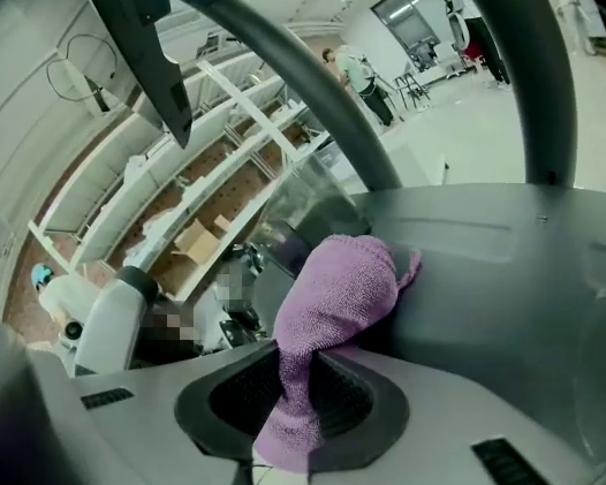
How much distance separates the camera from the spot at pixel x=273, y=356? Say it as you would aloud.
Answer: Nine centimetres
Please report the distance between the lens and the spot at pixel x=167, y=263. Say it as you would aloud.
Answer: One hundred fifty-five centimetres
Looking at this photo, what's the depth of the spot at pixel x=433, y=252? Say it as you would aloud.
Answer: Eleven centimetres
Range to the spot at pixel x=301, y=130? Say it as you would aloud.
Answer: Two hundred thirty-four centimetres
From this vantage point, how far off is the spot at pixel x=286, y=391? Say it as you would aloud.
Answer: Nine centimetres
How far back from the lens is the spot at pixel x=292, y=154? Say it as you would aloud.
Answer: One hundred sixty-three centimetres
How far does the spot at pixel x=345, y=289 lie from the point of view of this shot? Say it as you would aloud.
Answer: Nine centimetres
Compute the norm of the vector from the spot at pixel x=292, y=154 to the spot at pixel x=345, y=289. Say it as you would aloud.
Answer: One hundred seventy-eight centimetres
